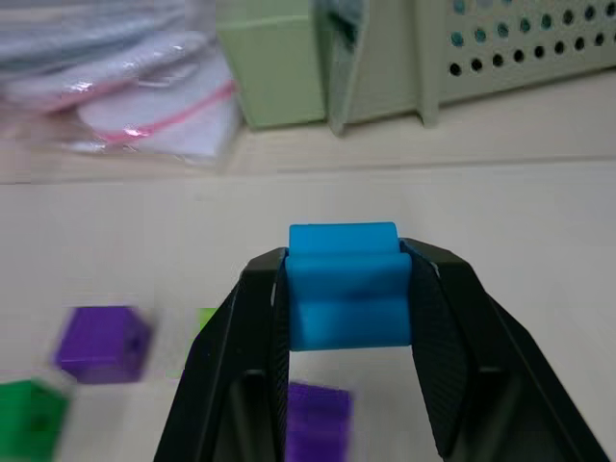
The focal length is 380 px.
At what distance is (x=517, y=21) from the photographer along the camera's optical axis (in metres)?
0.26

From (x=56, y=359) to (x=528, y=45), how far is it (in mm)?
356

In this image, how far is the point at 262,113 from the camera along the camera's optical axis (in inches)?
11.77

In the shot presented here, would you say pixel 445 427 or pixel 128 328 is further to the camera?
pixel 128 328

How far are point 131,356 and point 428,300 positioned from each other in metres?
0.16

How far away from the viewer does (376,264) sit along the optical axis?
83mm

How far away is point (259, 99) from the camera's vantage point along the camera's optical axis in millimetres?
290

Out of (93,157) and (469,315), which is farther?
(93,157)

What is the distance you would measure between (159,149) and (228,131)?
0.187 feet

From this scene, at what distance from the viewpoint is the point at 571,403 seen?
0.188 ft

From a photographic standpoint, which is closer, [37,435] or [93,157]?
[37,435]

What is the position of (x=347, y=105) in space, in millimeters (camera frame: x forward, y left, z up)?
(274, -29, 89)

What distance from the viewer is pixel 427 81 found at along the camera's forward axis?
0.862 ft

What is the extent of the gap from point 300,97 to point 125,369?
220 mm

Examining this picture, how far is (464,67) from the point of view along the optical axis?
0.27 meters

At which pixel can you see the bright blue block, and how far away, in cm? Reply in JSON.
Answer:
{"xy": [345, 284], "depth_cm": 8.4}

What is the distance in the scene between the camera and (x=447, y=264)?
0.07m

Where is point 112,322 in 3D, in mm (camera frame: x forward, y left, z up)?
(176, 92, -45)
